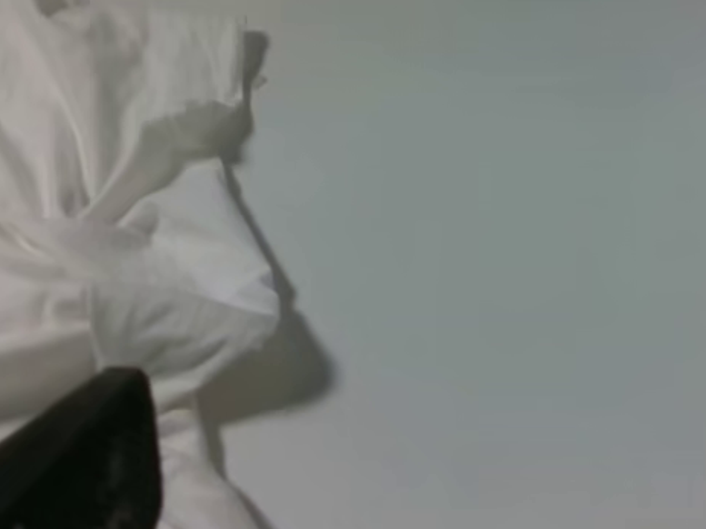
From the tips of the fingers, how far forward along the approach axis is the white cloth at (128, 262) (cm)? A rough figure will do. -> I'd say 33 cm.
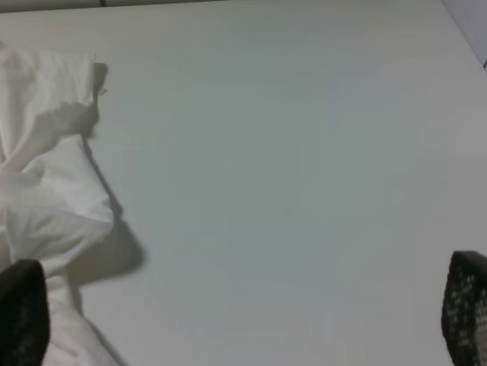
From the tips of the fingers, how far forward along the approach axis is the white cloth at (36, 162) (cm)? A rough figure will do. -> I'd say 36 cm.
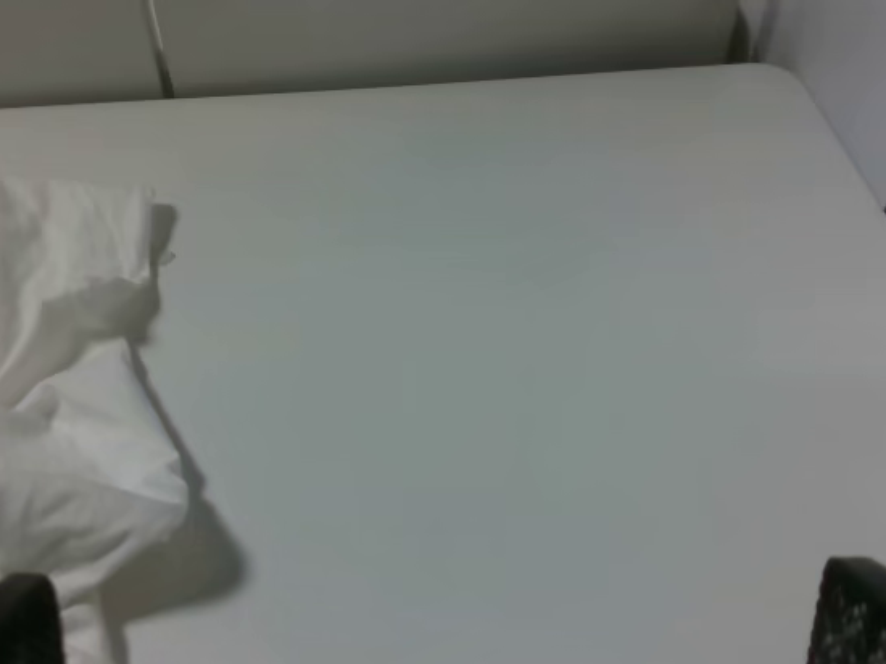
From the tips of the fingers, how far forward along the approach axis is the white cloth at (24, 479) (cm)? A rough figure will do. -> I'd say 26 cm.
